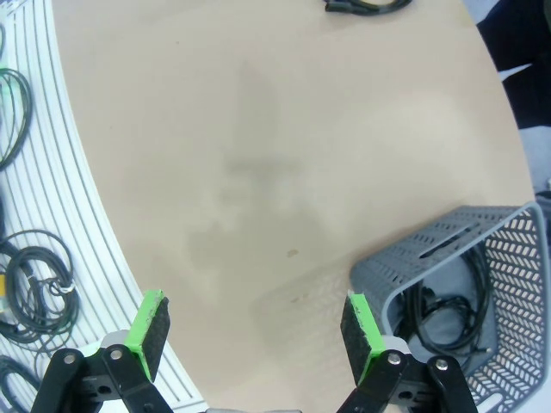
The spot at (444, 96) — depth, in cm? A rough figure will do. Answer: 36 centimetres.
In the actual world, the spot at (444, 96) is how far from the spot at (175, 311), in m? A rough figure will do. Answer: 0.45 metres.
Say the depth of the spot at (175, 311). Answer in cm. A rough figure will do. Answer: 36 centimetres.
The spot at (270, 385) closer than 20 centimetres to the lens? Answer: No.
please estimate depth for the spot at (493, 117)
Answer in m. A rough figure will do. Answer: 0.37 metres.
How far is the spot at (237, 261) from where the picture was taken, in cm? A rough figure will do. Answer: 36 centimetres.
